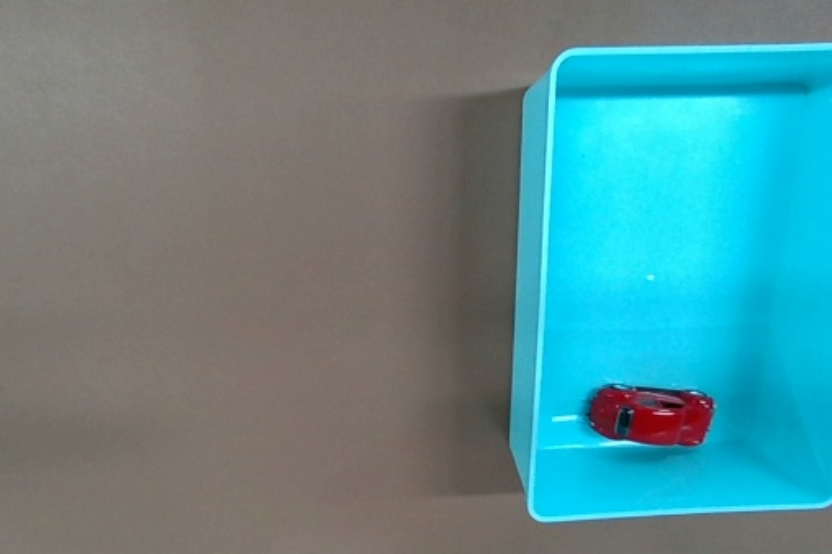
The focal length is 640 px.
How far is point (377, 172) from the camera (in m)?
0.482
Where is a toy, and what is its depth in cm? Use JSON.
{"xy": [642, 413], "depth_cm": 50.9}
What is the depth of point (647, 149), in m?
0.484
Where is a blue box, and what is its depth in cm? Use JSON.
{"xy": [711, 190], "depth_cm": 49.5}
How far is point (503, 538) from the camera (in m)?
0.583
